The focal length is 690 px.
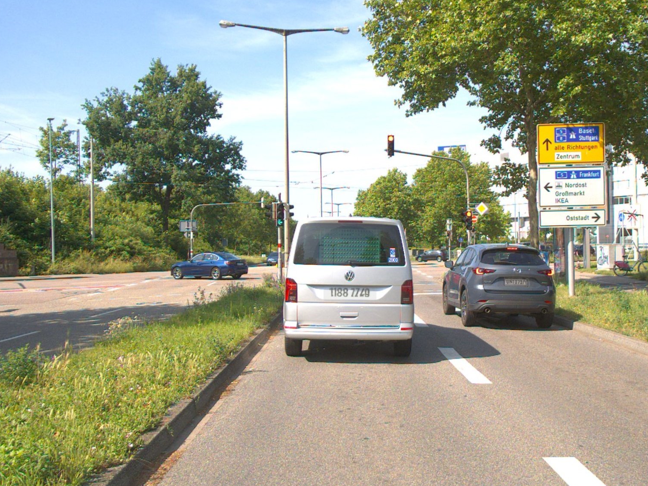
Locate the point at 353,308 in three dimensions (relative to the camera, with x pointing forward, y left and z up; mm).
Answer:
(9167, -384, -827)

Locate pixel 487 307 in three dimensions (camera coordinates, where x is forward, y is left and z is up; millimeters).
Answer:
(13867, -3313, -1239)

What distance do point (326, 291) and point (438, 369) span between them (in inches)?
68.9

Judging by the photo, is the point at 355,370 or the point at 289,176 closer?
the point at 355,370

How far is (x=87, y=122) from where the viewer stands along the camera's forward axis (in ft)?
250

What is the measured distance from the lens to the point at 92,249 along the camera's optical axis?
53.4 m

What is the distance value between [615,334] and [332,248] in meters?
5.69

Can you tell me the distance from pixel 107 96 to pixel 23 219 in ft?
106

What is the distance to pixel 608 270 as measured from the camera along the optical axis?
3340 cm

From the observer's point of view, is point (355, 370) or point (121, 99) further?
point (121, 99)

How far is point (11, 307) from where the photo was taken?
2328 cm

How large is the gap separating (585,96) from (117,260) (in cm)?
4057

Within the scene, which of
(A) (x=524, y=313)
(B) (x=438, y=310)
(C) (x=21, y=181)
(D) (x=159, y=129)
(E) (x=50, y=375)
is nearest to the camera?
(E) (x=50, y=375)

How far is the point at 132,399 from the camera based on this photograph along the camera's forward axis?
242 inches

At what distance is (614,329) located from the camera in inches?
481

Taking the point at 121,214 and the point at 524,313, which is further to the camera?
the point at 121,214

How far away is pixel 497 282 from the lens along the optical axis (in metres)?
13.4

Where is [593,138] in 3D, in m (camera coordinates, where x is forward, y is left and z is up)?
(19.96, -7.92, 2.93)

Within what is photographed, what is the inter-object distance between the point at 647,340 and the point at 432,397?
17.3ft

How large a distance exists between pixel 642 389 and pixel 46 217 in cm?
5058

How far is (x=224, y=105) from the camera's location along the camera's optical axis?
7903 centimetres

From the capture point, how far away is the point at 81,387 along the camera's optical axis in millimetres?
6631

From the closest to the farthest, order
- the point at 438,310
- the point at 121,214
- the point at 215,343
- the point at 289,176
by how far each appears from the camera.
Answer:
the point at 215,343, the point at 438,310, the point at 289,176, the point at 121,214
